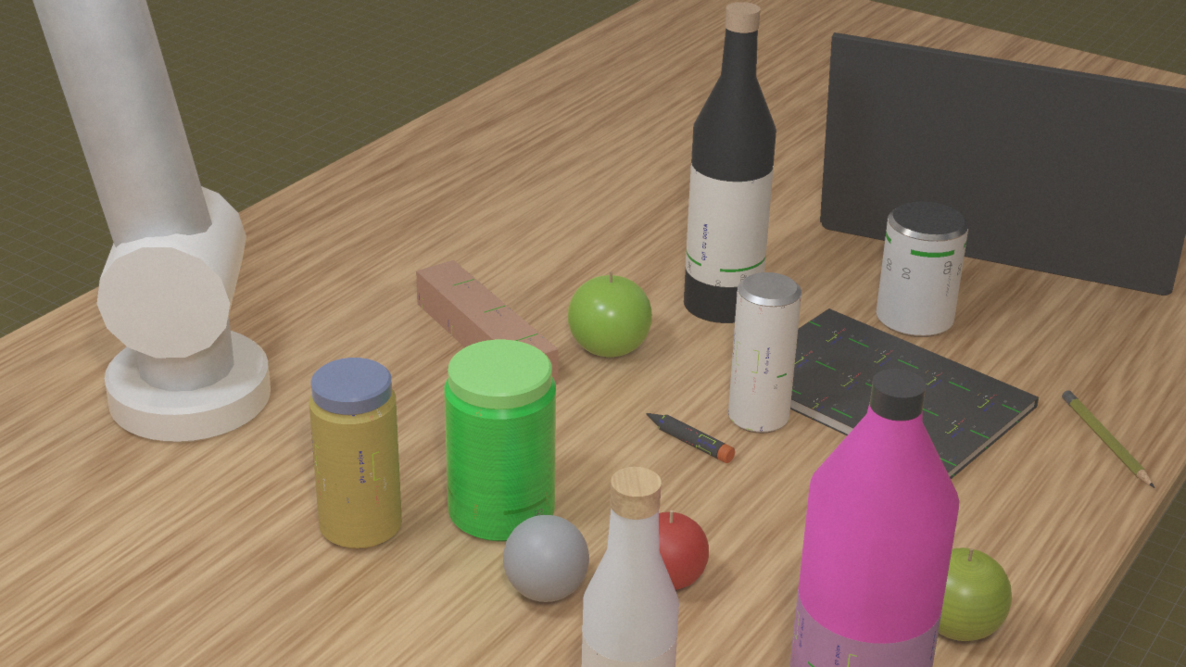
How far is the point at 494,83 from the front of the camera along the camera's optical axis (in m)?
2.089

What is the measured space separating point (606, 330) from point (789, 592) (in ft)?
1.105

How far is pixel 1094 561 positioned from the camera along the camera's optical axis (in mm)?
1319

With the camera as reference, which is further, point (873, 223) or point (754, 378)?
point (873, 223)

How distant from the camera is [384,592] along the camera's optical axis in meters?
1.271

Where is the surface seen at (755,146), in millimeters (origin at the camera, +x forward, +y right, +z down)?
(1521, 146, -168)

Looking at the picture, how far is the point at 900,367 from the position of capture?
5.029 ft

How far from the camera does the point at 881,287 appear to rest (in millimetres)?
1603

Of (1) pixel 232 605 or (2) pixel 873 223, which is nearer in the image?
(1) pixel 232 605

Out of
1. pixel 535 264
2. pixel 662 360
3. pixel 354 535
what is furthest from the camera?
pixel 535 264

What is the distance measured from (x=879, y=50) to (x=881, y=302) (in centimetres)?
24.3

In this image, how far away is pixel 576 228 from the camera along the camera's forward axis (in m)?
1.771

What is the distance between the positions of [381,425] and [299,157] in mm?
2182

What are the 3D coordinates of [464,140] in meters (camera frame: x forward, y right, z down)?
(1.949, -0.148, -0.222)

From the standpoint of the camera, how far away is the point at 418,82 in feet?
12.094

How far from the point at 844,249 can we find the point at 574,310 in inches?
13.94

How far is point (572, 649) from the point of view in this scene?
1.222 metres

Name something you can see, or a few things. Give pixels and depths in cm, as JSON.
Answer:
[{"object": "bottle", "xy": [729, 177], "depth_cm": 153.3}, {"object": "can", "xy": [921, 269], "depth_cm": 155.7}]
